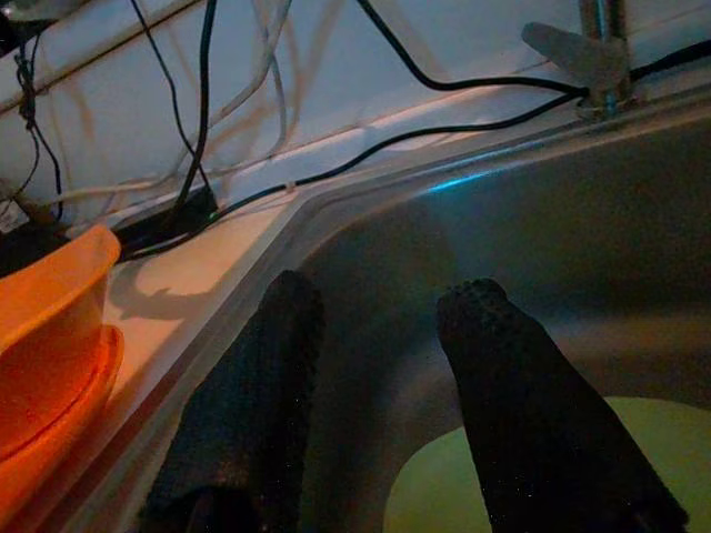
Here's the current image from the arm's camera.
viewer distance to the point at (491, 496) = 69 millimeters
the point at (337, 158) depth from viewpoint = 446 millimeters
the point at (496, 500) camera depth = 67 millimeters
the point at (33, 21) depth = 444 millimeters
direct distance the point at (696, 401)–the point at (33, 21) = 660 millimeters
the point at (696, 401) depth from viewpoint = 294 millimeters
